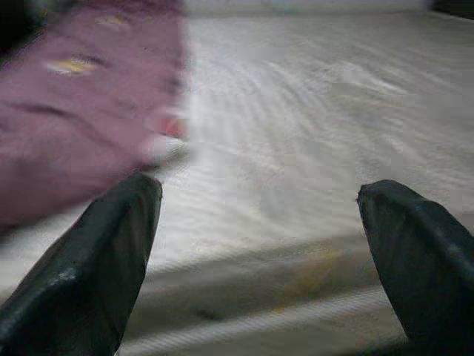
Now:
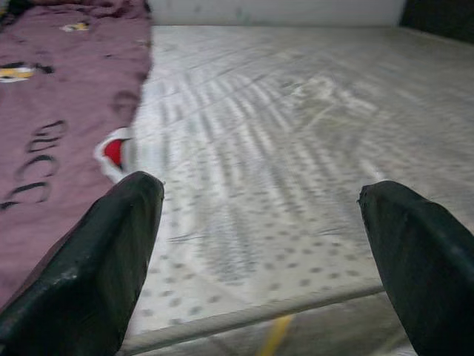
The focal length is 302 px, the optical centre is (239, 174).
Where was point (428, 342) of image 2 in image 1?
on the gripper
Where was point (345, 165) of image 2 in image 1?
[373, 139]
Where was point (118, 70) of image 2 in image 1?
[160, 59]
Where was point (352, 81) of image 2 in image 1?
[379, 66]
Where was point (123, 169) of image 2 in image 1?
[180, 139]
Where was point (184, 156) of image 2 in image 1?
[227, 133]
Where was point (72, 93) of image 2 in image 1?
[124, 79]
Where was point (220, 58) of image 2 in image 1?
[250, 46]
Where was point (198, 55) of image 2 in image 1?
[228, 44]
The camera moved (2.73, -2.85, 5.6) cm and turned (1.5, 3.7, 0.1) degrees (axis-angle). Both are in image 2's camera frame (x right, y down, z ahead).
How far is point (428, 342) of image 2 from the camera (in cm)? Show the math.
Same point in image 1: it moves with the camera, so can't triangulate
Depth ≈ 6.9 cm
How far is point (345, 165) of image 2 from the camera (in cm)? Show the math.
Same point in image 1: (373, 139)
Lens distortion: small
With the camera's turn undone = (373, 139) rotated by (-1.5, -3.7, -0.1) degrees = (350, 148)
Parallax in y = 148 − 165 = -17 px
Pixels from centre = 148 − 174 = -26 px
Depth = (focal length × move down − pixels from centre × move ahead) ÷ parallax = (302 × (-2.85) − (-26) × 5.6) ÷ (-17) = (-860.7 − (-145.6)) ÷ (-17) = -715.1 ÷ (-17) = 42.1 cm
